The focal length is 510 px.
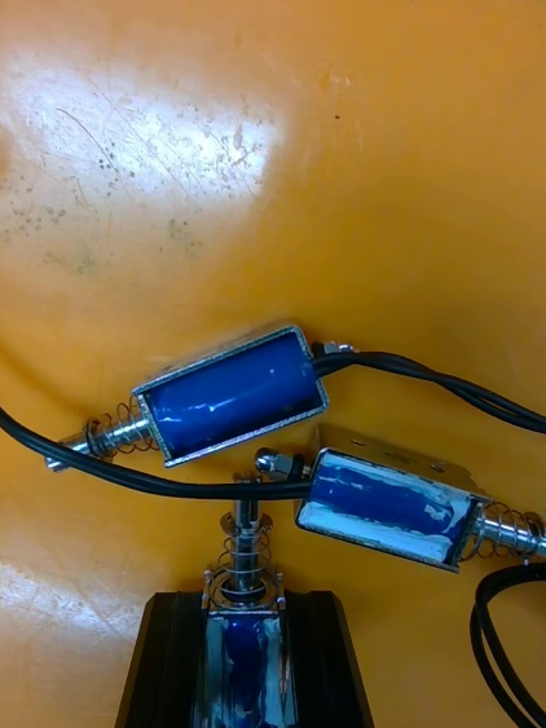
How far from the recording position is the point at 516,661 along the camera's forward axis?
10.7 cm

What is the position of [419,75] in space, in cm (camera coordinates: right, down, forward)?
(2.4, -4.8, 8.6)

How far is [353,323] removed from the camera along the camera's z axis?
9.4 cm

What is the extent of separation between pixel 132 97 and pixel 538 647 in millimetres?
133

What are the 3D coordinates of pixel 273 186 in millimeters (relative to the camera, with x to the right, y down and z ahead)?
(0, -31, 90)

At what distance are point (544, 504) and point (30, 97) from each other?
0.399 ft

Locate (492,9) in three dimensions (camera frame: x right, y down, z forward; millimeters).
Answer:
(35, -57, 83)

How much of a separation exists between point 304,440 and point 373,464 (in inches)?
0.68

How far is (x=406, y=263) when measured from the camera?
0.301 feet

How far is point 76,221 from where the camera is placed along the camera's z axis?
0.092 meters

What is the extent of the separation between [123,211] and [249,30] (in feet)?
0.122

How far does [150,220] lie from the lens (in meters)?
0.092

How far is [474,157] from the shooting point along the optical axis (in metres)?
0.088

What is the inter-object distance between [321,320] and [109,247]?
0.041 meters

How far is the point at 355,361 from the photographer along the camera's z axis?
0.083 meters

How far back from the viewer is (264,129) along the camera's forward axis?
0.289 feet

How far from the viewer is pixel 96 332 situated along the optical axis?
0.315ft

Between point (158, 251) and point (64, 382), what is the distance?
32 millimetres
